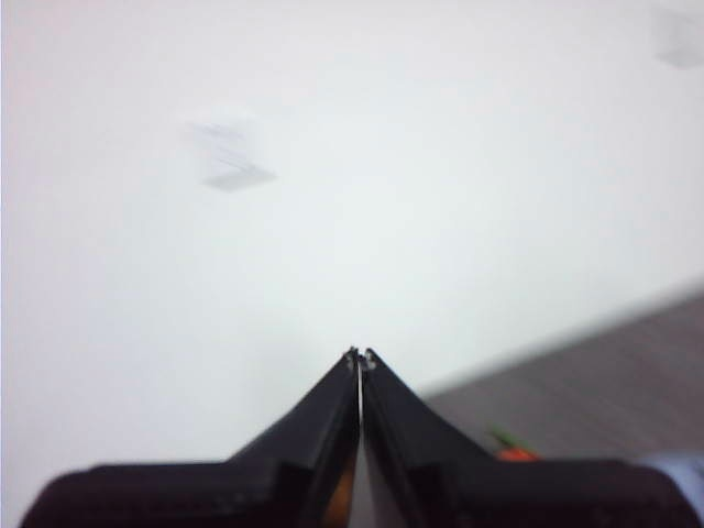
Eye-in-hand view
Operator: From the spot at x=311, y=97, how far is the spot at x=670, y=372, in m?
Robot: roughly 0.744 meters
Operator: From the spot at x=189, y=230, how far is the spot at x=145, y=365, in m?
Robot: roughly 0.225 meters
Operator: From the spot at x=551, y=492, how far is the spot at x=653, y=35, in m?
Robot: roughly 1.075 meters
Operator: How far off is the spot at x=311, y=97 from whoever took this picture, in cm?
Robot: roughly 75.5 centimeters
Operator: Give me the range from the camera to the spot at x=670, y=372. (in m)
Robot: roughly 0.847 meters
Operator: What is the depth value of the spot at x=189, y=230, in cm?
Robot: roughly 74.7 centimeters
